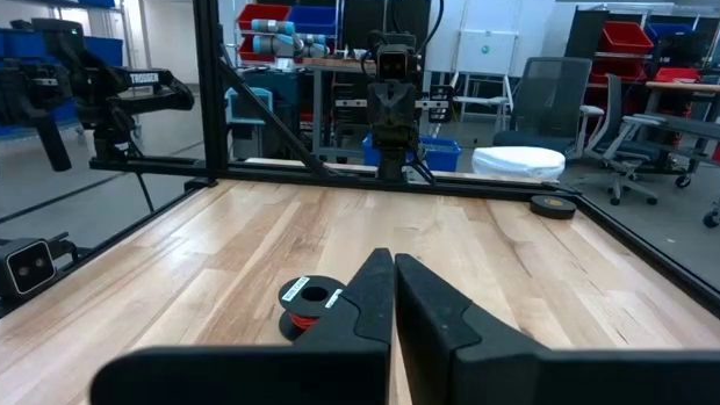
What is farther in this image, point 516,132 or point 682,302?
point 516,132

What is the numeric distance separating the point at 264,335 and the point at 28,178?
11.740ft

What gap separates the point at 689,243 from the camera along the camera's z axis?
2428 millimetres

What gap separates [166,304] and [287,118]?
2.289 m

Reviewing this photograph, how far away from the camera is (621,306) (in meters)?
0.416

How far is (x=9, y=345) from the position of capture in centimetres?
31.4

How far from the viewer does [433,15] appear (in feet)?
14.464

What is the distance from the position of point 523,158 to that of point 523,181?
1060 mm

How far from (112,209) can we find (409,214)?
8.143ft

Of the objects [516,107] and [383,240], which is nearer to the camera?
[383,240]

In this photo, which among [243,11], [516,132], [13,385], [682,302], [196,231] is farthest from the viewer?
[243,11]

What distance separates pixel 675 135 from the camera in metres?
3.487

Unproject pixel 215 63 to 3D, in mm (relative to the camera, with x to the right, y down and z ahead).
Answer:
(-269, -259, 694)

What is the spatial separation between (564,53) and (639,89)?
38.23 inches

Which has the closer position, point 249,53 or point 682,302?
point 682,302

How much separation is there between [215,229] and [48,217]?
2431 millimetres

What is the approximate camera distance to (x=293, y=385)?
0.114ft

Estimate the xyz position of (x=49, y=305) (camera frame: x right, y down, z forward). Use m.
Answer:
(-0.306, 0.102, 0.365)

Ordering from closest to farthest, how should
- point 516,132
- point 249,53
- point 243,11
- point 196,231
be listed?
point 196,231, point 249,53, point 516,132, point 243,11

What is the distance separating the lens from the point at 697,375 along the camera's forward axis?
3.5cm

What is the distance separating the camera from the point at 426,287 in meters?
0.081

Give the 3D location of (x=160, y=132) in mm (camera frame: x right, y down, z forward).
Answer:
(-2263, -791, 4236)

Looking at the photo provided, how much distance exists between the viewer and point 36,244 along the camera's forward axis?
0.372m
